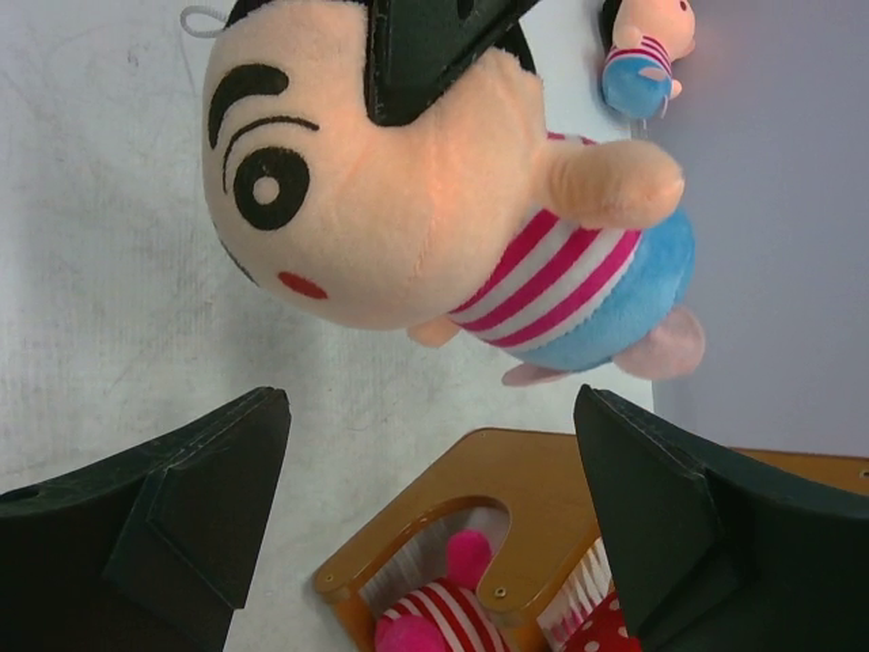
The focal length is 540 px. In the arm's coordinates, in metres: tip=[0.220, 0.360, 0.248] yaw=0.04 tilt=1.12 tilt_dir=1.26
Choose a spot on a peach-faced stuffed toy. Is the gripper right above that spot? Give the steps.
Peach-faced stuffed toy: at (471, 220)
Where the gripper would land: (207, 393)
Error right in the picture ~ 0.004 m
Error up in the picture ~ 0.045 m
Picture right, in the arm's axes = (cos(yaw), sin(yaw)) = (cos(0.04), sin(0.04)) = (0.999, 0.040)
Picture up, in the arm's axes = (-sin(yaw), cos(yaw)) = (-0.040, 0.999)
Move = error right * picture right + error up * picture up = 0.004 * (0.999, 0.040) + 0.045 * (-0.040, 0.999) = (0.002, 0.045) m
Target = tip + move = (0.220, 0.360) + (0.002, 0.045) = (0.222, 0.405) m
Length of the move = sqrt(0.002**2 + 0.045**2) = 0.045 m
Lined up (within 0.02 m)? 0.045 >= 0.02, so no
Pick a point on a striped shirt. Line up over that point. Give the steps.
Striped shirt: at (557, 272)
Where the gripper would land: (207, 393)
Error right in the picture ~ 0.033 m
Error up in the picture ~ 0.034 m
Picture right, in the arm's axes = (cos(yaw), sin(yaw)) = (cos(0.04), sin(0.04)) = (0.999, 0.040)
Picture up, in the arm's axes = (-sin(yaw), cos(yaw)) = (-0.040, 0.999)
Move = error right * picture right + error up * picture up = 0.033 * (0.999, 0.040) + 0.034 * (-0.040, 0.999) = (0.032, 0.035) m
Target = tip + move = (0.220, 0.360) + (0.032, 0.035) = (0.252, 0.395) m
Length of the move = sqrt(0.032**2 + 0.035**2) = 0.047 m
Already lined up (within 0.02 m)? 0.047 >= 0.02, so no
